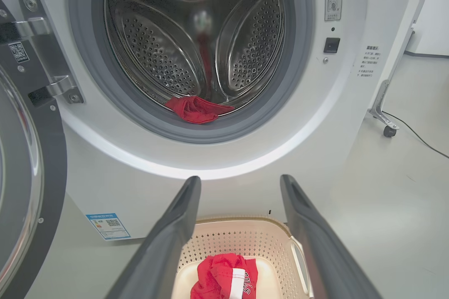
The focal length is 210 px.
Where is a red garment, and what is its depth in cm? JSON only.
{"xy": [220, 274], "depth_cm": 39.5}
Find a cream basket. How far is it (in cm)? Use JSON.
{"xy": [254, 237], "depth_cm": 46.5}
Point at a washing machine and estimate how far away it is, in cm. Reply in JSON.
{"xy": [84, 63], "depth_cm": 27.6}
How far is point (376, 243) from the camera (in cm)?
54.4
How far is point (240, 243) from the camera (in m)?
0.477
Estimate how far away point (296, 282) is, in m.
0.368
